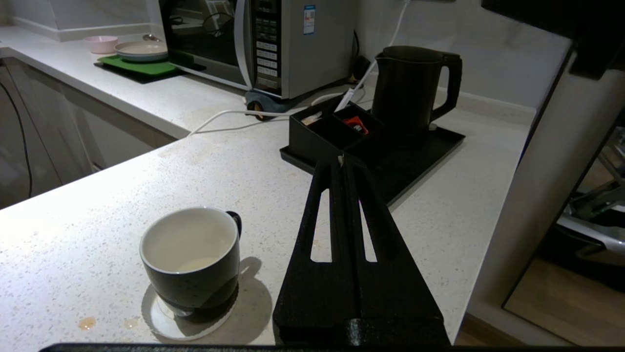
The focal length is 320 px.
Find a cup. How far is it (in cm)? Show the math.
Pixel: (189, 242)
Opposite edges: (185, 319), (192, 208)
Span in the image = sqrt((192 - 185)**2 + (319 - 208)**2) = 111 px
True span ~ 11.1 cm
Distance from the camera = focal length * true span / span in the image = 320 * 11.1 / 111 = 32.0 cm
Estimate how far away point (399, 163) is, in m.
0.616
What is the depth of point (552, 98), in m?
0.754
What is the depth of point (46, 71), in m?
1.077
